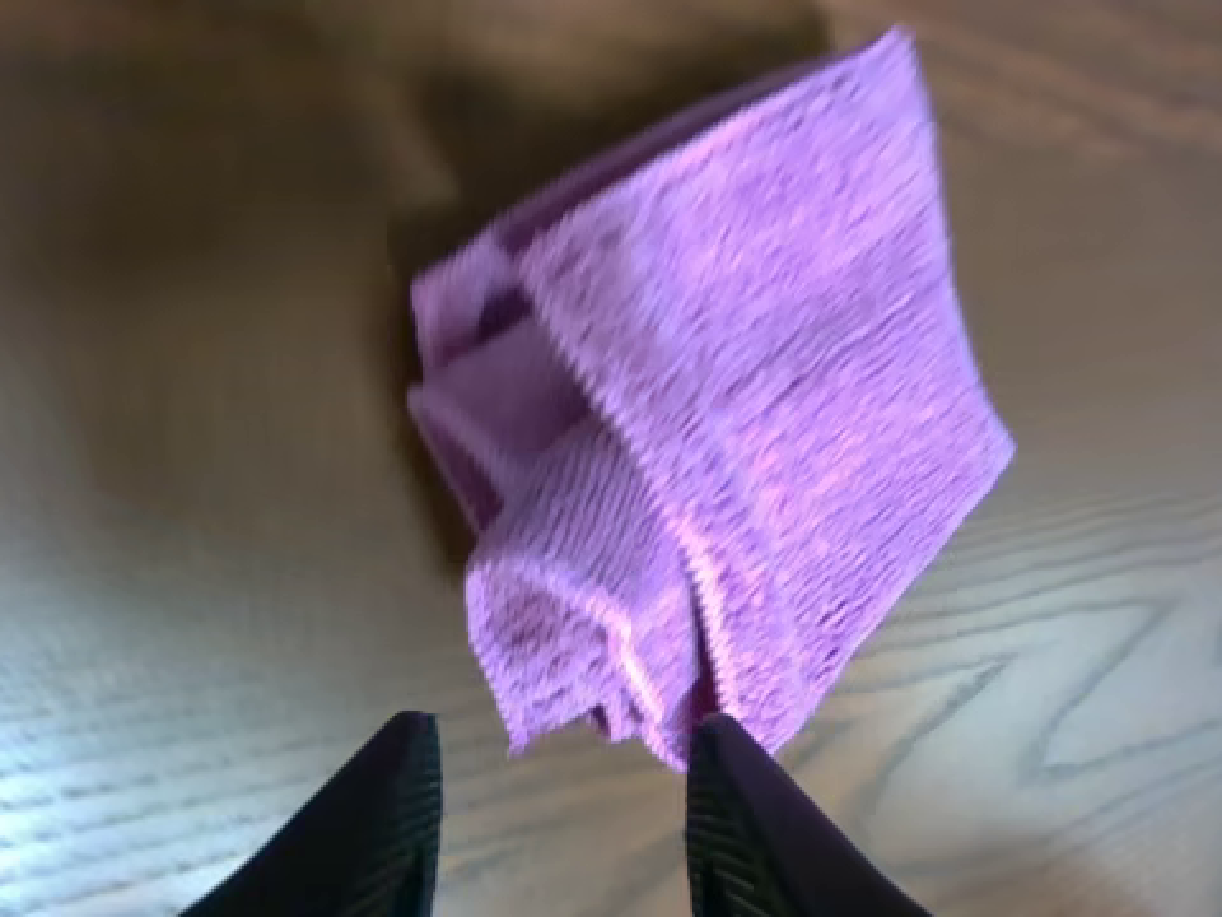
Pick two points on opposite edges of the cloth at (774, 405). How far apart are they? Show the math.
Real size ~ 12.9 cm
Edge pixels: (453, 489), (968, 355)
Size in the image = sqrt((968 - 453)**2 + (489 - 355)**2) = 532 px
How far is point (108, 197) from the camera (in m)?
0.158
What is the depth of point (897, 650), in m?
0.271
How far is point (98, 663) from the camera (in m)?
0.164
